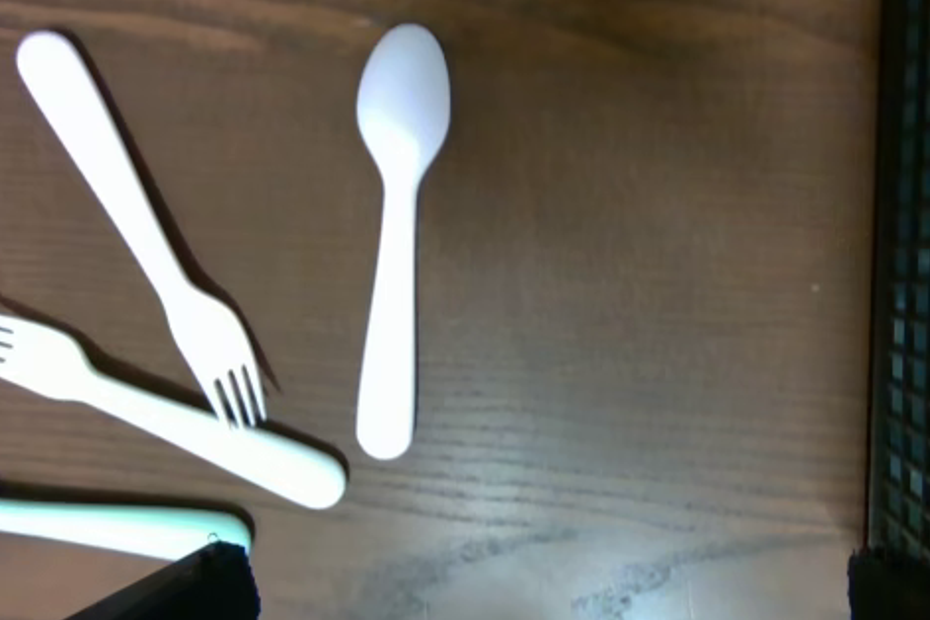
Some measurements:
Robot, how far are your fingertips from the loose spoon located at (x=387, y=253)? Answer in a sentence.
The Euclidean distance from the gripper fingertips to the loose spoon located at (x=387, y=253) is 0.173 m.
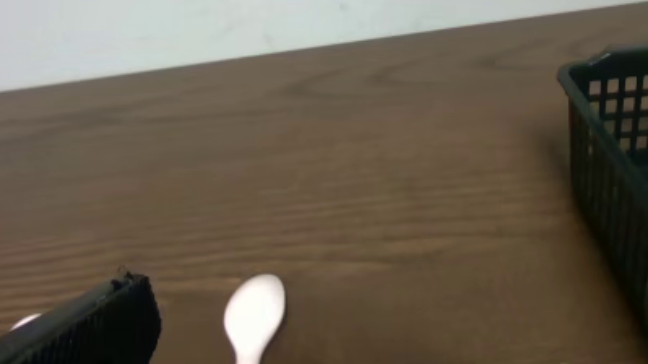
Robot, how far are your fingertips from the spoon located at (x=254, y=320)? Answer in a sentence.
The Euclidean distance from the gripper fingertips to the spoon located at (x=254, y=320) is 0.221 m.
